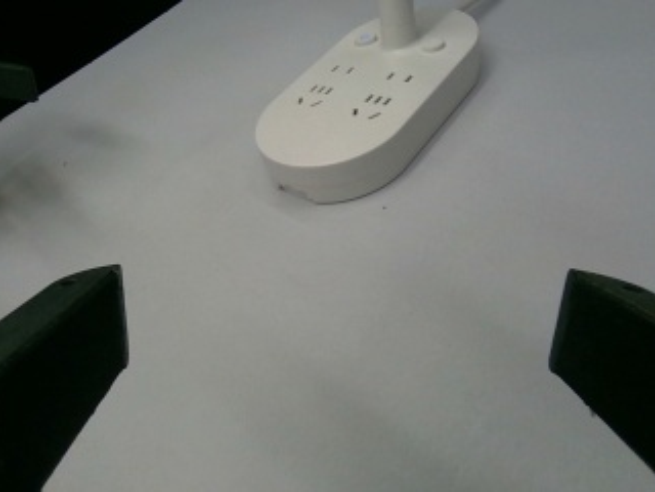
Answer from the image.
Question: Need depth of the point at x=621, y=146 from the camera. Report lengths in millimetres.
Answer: ~240 mm

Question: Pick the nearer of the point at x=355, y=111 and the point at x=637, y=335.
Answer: The point at x=637, y=335

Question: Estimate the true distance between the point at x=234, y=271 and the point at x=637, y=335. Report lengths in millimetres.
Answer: ~204 mm

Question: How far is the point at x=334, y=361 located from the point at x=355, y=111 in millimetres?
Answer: ~149 mm

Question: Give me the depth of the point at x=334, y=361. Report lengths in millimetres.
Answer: ~201 mm

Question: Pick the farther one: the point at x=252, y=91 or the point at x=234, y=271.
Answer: The point at x=252, y=91

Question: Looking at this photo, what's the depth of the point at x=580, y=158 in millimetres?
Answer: ~242 mm

